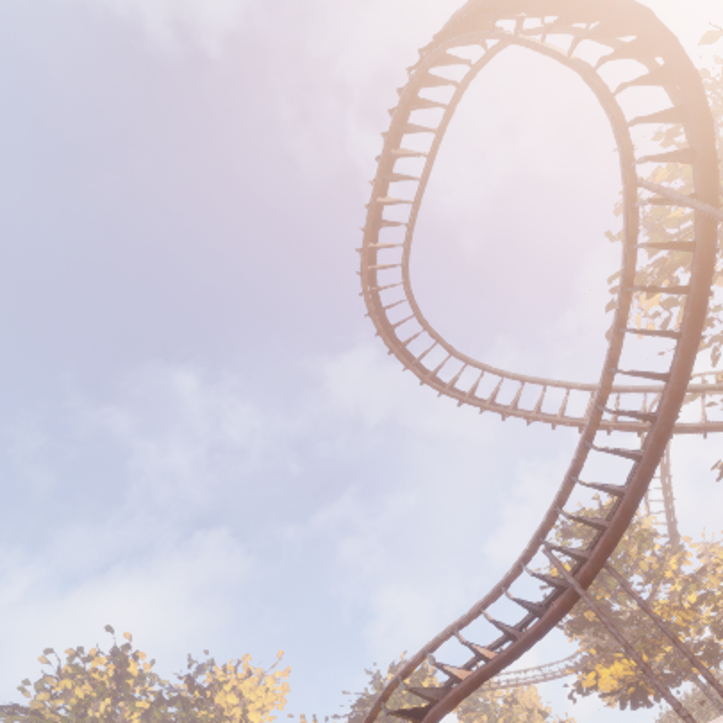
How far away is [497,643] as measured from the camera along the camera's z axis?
575 inches

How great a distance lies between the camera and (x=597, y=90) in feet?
41.7

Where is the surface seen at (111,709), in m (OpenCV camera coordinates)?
(-26.71, 37.26, 55.10)

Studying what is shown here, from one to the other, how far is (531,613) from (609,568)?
2.39 meters

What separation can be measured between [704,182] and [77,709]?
217 feet

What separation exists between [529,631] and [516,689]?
50.6 m

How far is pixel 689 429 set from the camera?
18304 mm

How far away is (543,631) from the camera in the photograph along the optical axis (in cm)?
1305

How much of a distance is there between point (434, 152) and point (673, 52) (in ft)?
32.5

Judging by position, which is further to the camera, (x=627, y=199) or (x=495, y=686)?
(x=495, y=686)

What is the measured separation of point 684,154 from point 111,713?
67.3 m

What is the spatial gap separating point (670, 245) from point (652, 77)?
3.28 metres

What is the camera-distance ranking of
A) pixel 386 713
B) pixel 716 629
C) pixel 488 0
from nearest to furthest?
pixel 386 713 → pixel 488 0 → pixel 716 629

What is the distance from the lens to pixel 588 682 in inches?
1088

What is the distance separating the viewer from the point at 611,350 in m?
12.4

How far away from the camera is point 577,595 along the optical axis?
42.2ft

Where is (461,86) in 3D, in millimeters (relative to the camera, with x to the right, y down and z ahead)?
(3063, -8386, 19520)

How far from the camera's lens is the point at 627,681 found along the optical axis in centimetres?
2732

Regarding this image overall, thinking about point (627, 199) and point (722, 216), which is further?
point (627, 199)

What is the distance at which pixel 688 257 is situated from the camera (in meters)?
20.9

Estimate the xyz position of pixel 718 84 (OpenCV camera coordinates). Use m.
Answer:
(11.40, -8.62, 20.40)

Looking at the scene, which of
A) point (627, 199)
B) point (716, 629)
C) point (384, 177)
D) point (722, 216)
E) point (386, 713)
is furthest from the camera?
point (716, 629)

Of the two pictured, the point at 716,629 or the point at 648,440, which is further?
the point at 716,629
